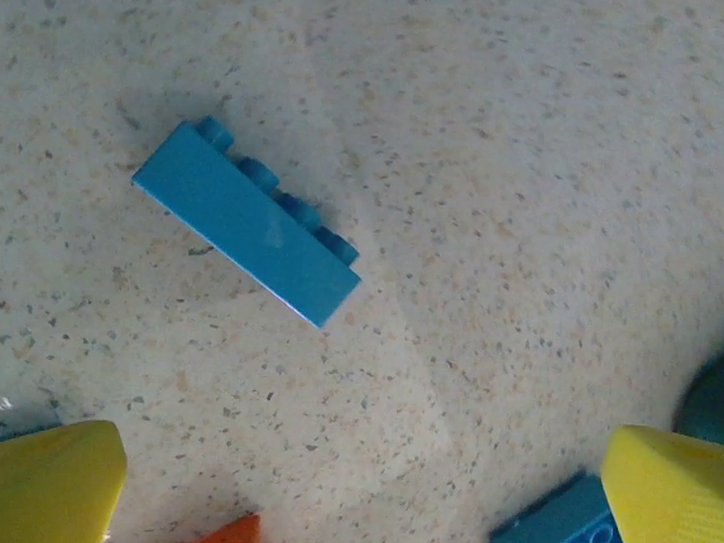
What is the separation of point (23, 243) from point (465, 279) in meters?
0.146

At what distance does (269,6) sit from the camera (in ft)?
0.469

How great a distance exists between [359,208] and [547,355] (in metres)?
0.110

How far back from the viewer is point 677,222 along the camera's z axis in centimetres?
22.0

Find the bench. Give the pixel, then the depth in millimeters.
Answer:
[519, 155], 184 millimeters

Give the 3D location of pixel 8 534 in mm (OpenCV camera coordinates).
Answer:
(-47, 35, 65)

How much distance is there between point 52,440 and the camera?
0.080 meters

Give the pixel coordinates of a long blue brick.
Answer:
(248, 222)

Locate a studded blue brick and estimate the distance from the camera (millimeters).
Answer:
[557,538], 216 millimeters

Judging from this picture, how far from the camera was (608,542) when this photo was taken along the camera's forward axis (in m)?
0.227

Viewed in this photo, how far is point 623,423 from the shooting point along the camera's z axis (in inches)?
9.57

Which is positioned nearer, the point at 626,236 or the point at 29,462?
the point at 29,462

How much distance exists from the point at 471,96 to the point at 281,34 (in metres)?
0.068

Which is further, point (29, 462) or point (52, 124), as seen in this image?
point (52, 124)

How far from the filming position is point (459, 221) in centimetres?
18.3

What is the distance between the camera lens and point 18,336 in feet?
0.468

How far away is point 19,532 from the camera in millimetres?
67

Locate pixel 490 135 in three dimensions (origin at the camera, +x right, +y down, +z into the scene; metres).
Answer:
(0.047, -0.049, 0.178)

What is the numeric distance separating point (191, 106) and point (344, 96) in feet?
0.155

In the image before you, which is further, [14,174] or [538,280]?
[538,280]
